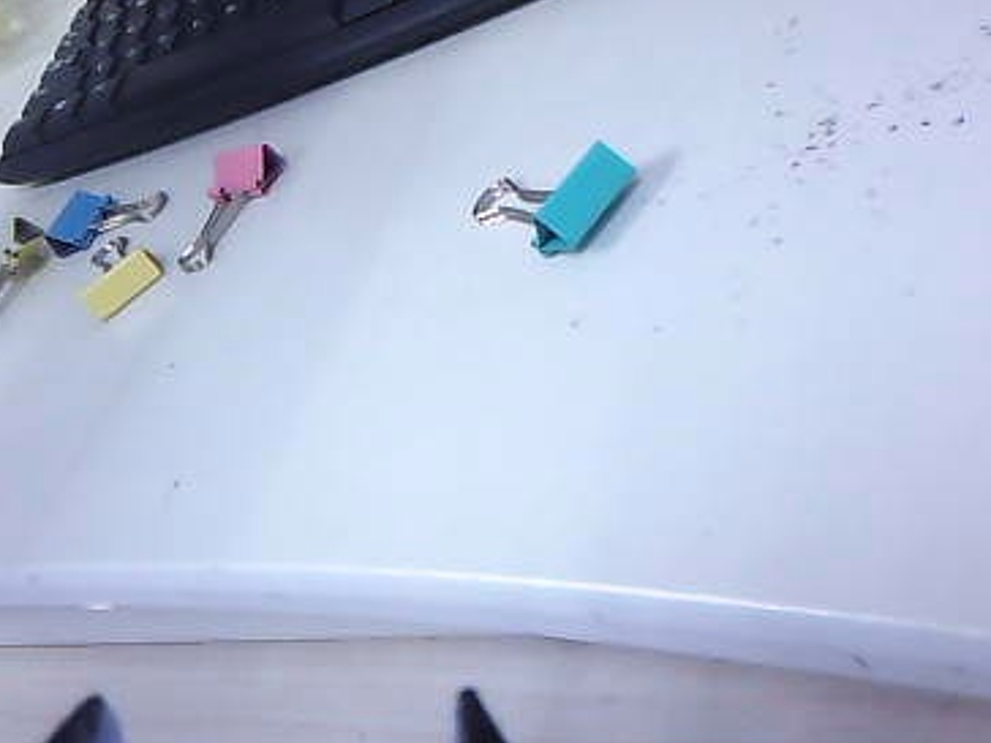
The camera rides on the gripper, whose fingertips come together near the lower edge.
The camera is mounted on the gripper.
Q: Fingertips: closer than 10 inches to the yellow clip at pixel (134, 273)?
A: Nope
Q: Estimate the camera's range to the blue clip at pixel (570, 210).
A: About 11.2 inches
Q: Is the blue clip at pixel (570, 210) located on the left relative to the gripper in this image?
A: Nope
